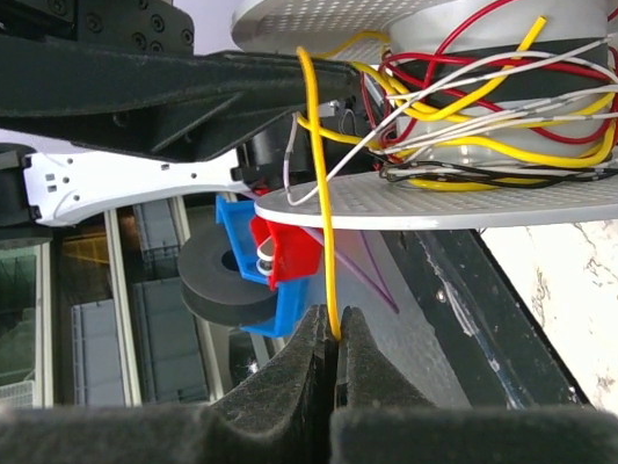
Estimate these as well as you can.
[INFO] farthest of the surface at (183, 207) and the surface at (393, 40): the surface at (183, 207)
[INFO] farthest of the surface at (186, 294) and the surface at (161, 263): the surface at (161, 263)
[INFO] farthest of the surface at (362, 340) and the surface at (399, 311): the surface at (399, 311)
[INFO] the surface at (46, 165) depth value: 48 cm
